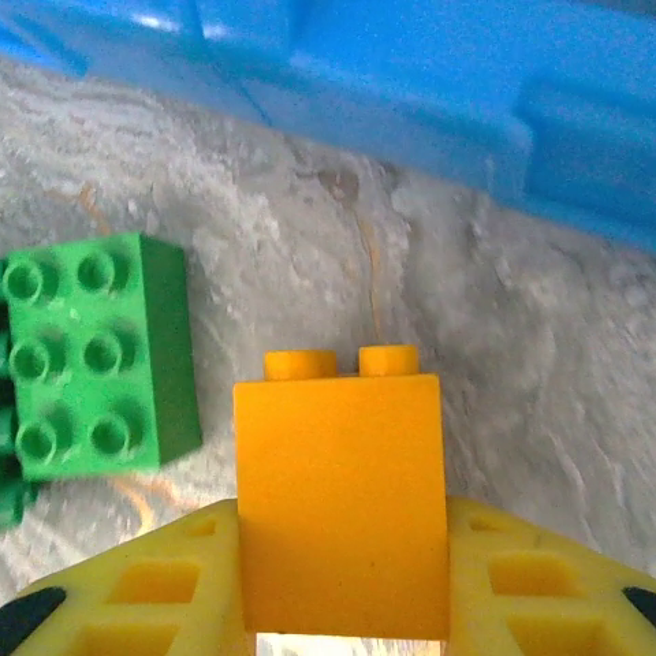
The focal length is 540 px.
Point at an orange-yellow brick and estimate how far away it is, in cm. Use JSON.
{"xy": [343, 532], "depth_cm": 7.8}
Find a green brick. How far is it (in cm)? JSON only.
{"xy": [100, 362], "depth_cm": 10.6}
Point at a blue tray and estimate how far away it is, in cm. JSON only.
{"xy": [619, 123], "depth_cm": 5.8}
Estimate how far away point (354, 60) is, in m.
0.061
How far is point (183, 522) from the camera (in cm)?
8.3
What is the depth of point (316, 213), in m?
0.119
